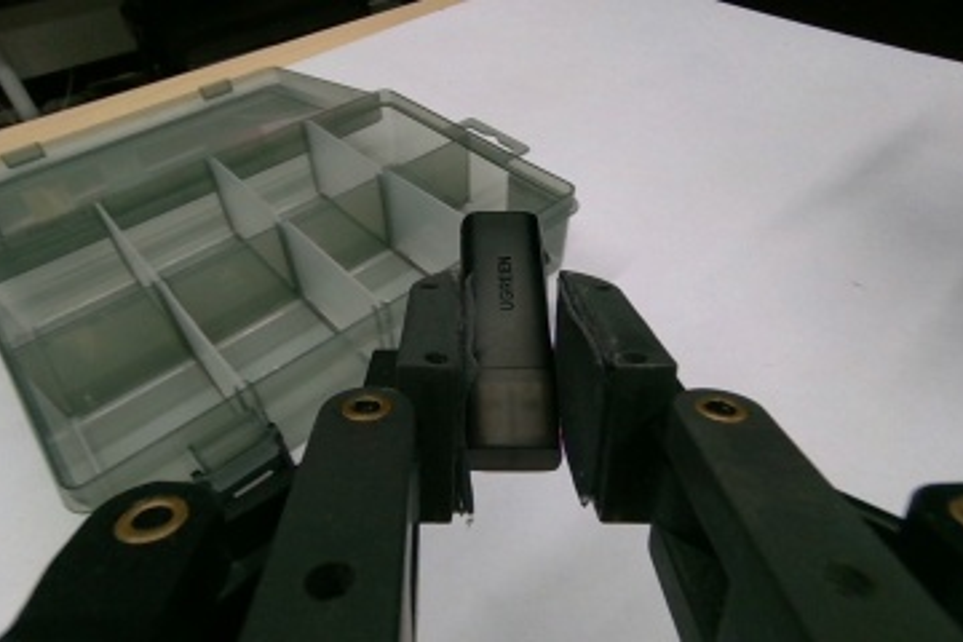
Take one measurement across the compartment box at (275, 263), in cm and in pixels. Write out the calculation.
Actual size ≈ 20.1 cm
Opposite edges: (8, 364), (534, 167)
Apparent size = √((534 − 8)² + (364 − 167)²) = 562 px
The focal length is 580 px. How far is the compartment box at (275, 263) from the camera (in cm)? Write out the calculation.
Distance = focal length × actual size / apparent size = 580 × 20.1 / 562 = 20.7 cm
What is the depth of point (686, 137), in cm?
34.0
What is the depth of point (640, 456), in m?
0.08
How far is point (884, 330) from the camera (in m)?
0.23
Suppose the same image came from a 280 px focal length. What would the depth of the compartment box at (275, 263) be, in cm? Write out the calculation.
Distance = focal length × actual size / apparent size = 280 × 20.1 / 562 = 10.0 cm
